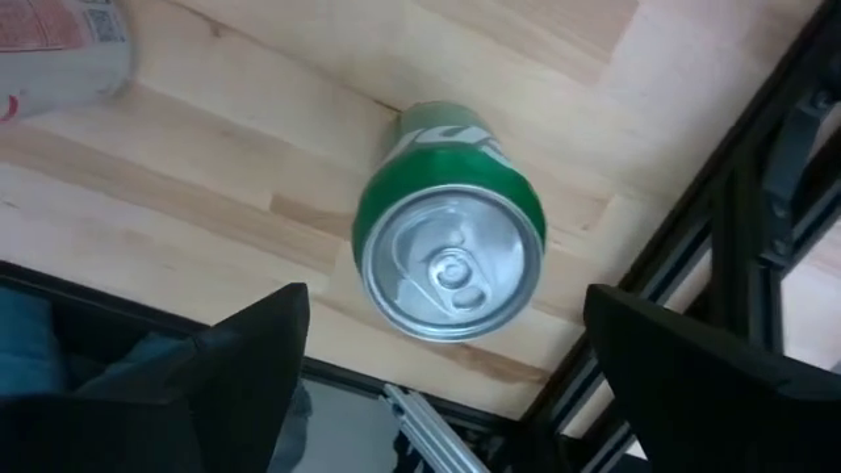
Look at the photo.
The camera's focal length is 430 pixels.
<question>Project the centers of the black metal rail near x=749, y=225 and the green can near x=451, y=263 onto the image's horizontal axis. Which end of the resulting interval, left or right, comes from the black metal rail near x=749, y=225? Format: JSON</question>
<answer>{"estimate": "right"}</answer>
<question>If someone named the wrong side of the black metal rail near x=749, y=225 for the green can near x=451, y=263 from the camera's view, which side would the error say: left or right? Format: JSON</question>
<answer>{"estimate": "right"}</answer>
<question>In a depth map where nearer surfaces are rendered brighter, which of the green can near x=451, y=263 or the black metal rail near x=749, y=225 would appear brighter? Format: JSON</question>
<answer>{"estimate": "the green can"}</answer>
